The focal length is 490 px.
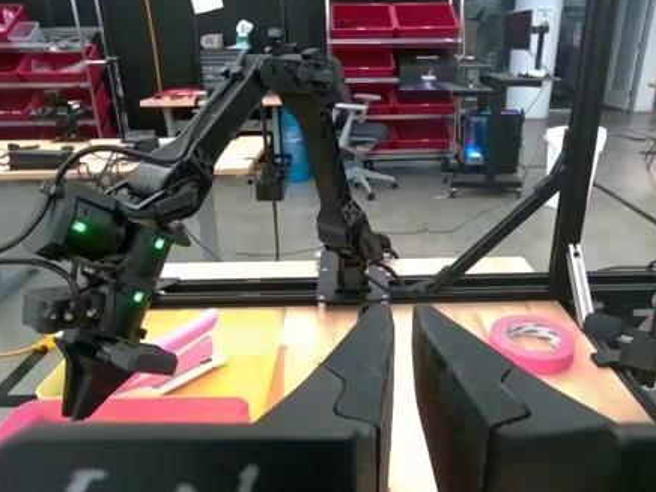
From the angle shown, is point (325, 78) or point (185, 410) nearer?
point (185, 410)

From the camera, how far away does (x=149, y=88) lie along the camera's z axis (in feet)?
13.813

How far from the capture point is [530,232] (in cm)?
317.7

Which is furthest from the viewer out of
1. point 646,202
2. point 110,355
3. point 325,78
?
point 646,202

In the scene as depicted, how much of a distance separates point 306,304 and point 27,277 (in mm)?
2731

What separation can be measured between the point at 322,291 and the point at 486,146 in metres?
3.201

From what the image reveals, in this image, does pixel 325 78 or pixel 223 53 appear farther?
pixel 223 53

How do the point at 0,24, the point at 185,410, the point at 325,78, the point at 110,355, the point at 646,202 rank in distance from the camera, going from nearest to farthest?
1. the point at 110,355
2. the point at 185,410
3. the point at 325,78
4. the point at 646,202
5. the point at 0,24

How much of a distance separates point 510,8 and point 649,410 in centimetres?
390.2

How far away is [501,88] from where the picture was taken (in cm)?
347.6

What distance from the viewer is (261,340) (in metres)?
0.751

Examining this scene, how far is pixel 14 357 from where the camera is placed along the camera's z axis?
225.7 cm

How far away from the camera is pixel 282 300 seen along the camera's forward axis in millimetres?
848

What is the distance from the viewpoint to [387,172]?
442.8cm

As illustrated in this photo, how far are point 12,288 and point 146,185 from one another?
2.804 m

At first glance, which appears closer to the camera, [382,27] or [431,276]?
[431,276]

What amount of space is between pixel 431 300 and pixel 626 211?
3330mm

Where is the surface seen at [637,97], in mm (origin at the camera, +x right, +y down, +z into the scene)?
(3265, -1574, 4892)

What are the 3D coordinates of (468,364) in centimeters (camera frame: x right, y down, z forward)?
(2.2, 1.8, 7.3)

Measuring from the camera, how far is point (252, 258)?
292.4 cm

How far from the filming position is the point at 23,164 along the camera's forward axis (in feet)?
6.972

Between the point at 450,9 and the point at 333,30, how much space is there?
909 millimetres

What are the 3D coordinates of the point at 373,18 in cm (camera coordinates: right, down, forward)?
(36.0, -176.1, 374.4)
